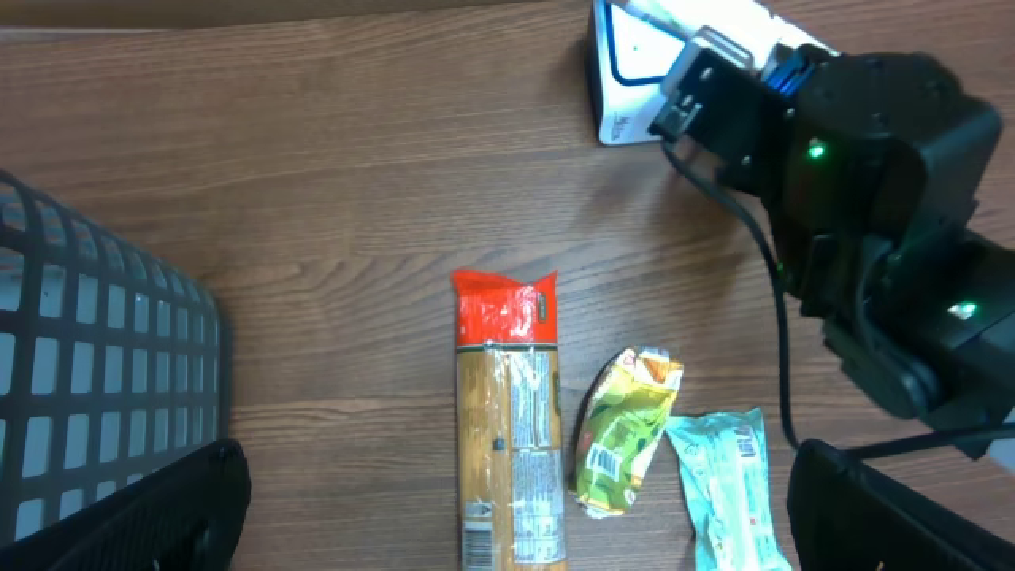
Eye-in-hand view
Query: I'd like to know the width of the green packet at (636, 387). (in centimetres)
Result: 5.9 centimetres.
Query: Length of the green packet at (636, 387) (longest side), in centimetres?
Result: 13.5 centimetres.
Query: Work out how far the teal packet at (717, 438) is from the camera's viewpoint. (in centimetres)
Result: 41.7 centimetres.
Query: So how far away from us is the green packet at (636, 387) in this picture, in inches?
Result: 16.0 inches.
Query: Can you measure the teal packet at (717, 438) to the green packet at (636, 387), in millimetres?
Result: 82 millimetres.
